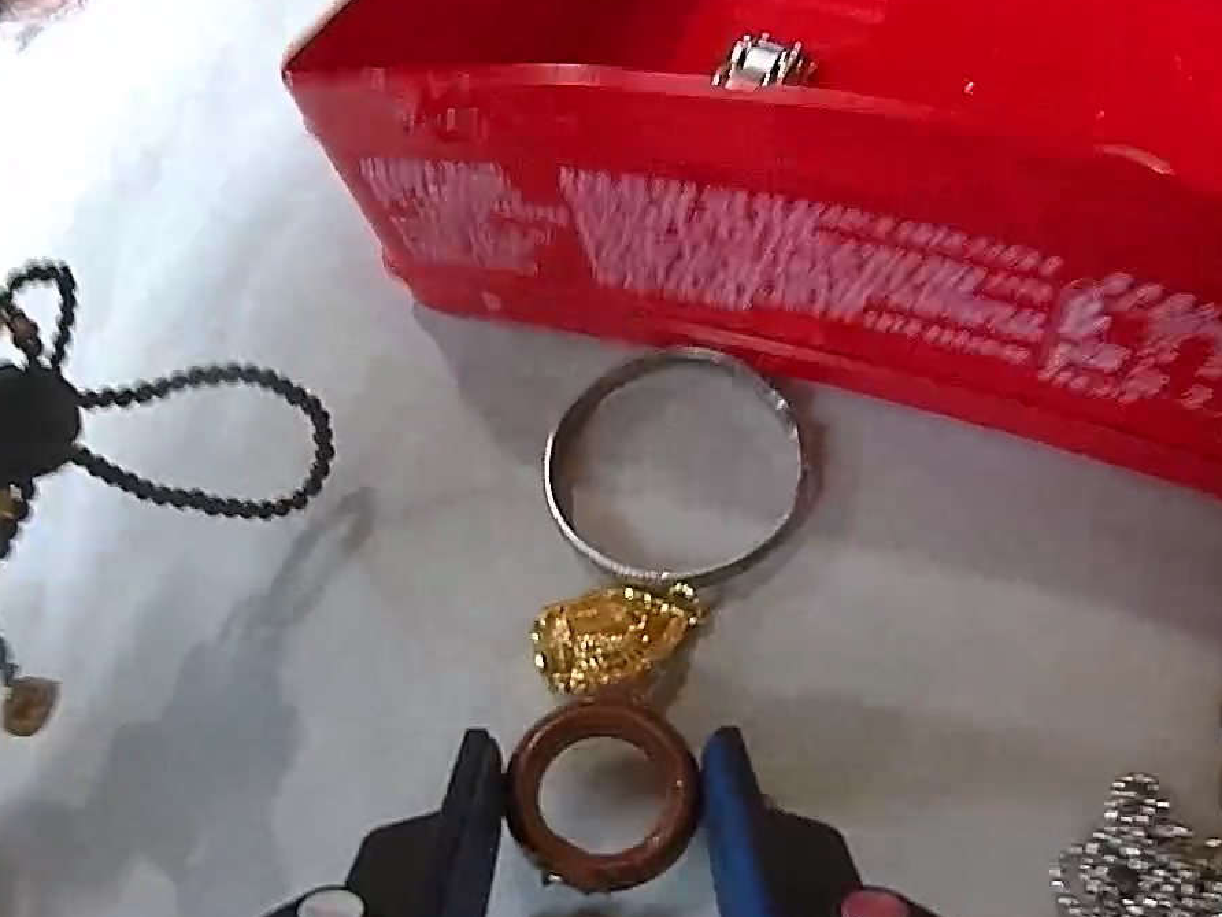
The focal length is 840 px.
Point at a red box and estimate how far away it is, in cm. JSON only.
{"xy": [1151, 193], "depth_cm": 8.3}
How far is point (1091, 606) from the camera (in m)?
0.126
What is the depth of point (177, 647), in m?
0.161
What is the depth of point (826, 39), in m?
0.199
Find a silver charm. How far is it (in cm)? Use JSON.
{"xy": [1144, 882], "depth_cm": 10.3}
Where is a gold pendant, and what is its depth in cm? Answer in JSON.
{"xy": [603, 639], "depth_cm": 13.7}
